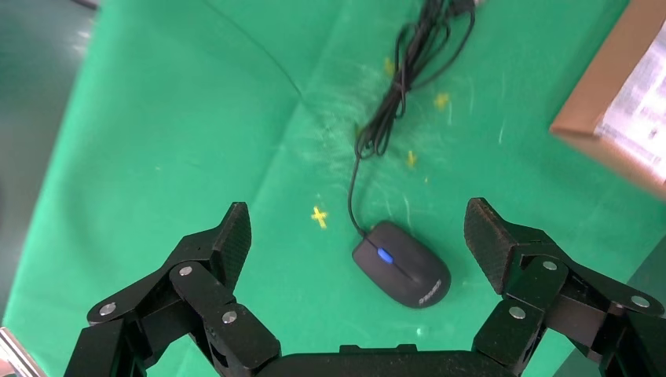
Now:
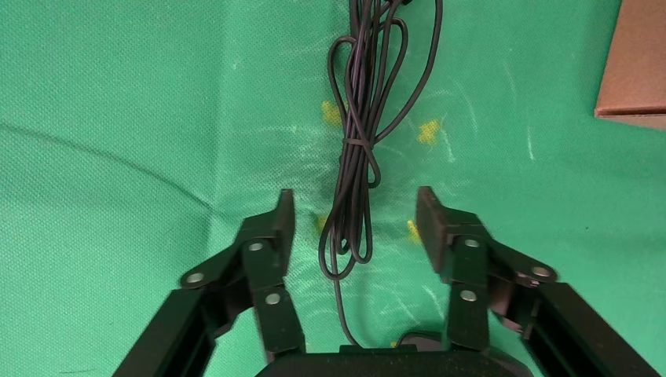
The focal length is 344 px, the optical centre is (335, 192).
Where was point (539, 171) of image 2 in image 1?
[501, 152]
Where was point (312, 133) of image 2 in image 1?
[373, 74]
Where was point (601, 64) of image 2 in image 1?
[565, 98]
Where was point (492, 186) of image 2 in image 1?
[468, 150]
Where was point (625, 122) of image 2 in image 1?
[567, 141]
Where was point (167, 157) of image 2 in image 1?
[289, 57]
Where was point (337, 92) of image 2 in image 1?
[397, 54]
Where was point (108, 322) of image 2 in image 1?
[221, 141]
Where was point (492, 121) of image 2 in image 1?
[483, 108]
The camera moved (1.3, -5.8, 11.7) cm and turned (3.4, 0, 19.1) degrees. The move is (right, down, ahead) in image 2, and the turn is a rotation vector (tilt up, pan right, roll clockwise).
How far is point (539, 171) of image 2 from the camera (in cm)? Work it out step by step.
In image 1: (501, 152)
Lens distortion: small
With the camera's turn undone = (501, 152) rotated by (-3.4, 0, -19.1) degrees = (481, 121)
Shift in x = 481 − 539 = -58 px
Pixels from centre = 481 − 335 = 146 px
Depth = (focal length × move right − pixels from centre × move ahead) ÷ shift = (344 × 1.3 − 146 × 11.7) ÷ (-58) = (447.2 − 1708.2) ÷ (-58) = -1261 ÷ (-58) = 21.7 cm
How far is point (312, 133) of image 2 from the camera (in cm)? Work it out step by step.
In image 1: (373, 74)
Lens distortion: small
With the camera's turn undone = (373, 74) rotated by (-3.4, 0, -19.1) degrees = (336, 90)
Shift in y = 90 − 133 = -43 px
Pixels from centre = 90 − 192 = -102 px
Depth = (focal length × move down − pixels from centre × move ahead) ÷ shift = (344 × (-5.8) − (-102) × 11.7) ÷ (-43) = (-1995.2 − (-1193.4)) ÷ (-43) = -801.8 ÷ (-43) = 18.6 cm
